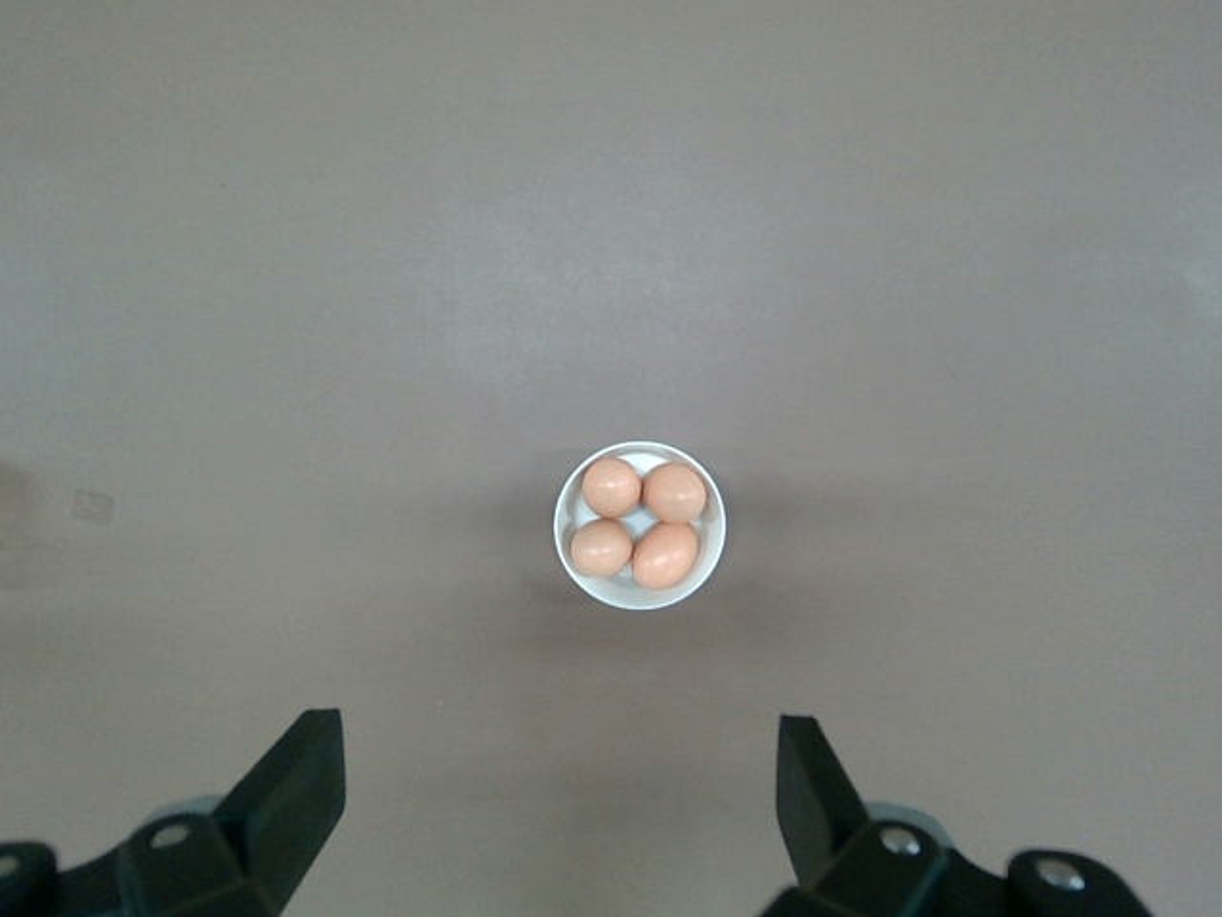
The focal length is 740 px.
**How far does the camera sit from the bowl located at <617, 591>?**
About 530 mm

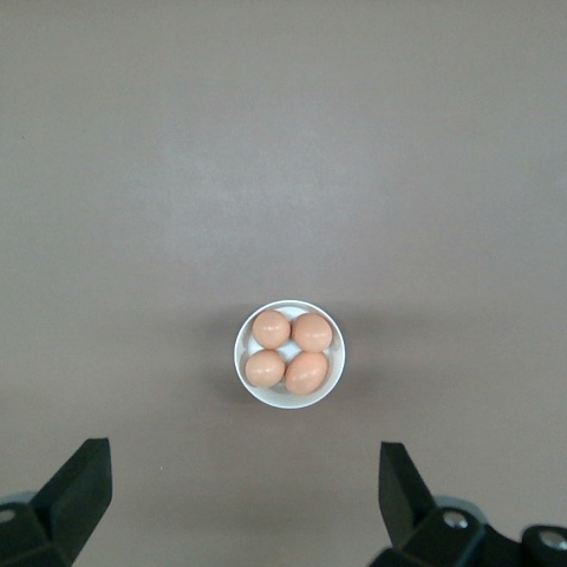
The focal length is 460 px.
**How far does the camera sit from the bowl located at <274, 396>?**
About 506 mm

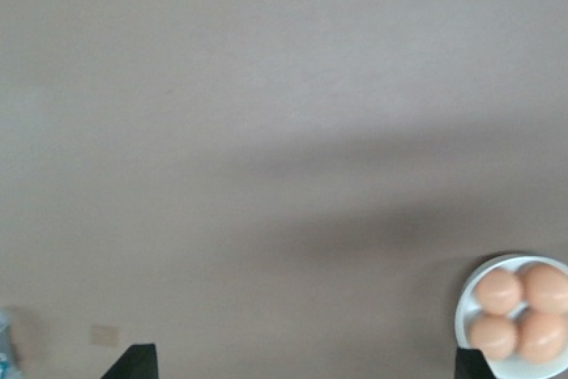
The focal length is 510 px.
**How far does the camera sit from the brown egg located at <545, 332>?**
About 449 mm

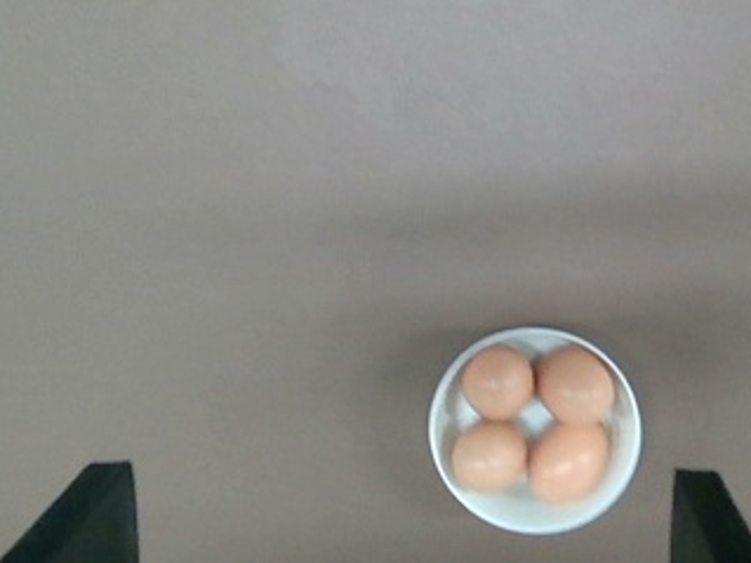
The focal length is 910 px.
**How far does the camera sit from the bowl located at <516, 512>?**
About 529 mm

